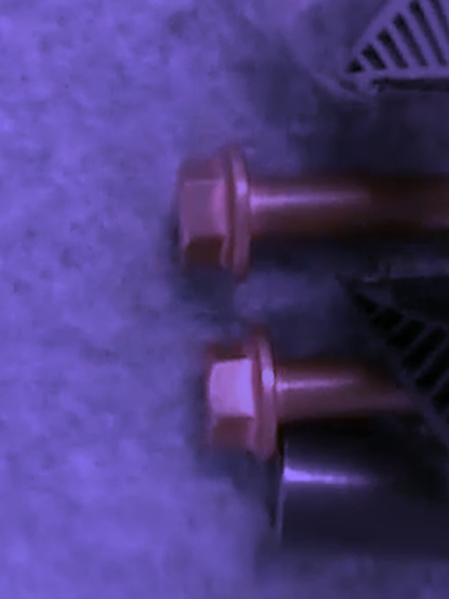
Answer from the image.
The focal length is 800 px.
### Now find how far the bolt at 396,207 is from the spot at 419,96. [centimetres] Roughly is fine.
2 cm

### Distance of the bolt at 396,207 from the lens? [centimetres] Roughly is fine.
11 cm

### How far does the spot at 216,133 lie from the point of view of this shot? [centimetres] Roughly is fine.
12 cm

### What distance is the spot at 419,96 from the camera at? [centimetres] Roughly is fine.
12 cm

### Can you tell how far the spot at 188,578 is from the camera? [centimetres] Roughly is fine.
13 cm

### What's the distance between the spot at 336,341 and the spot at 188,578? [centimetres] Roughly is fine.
4 cm

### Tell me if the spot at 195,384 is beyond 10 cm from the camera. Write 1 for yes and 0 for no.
1

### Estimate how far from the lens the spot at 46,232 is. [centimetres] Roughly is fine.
12 cm

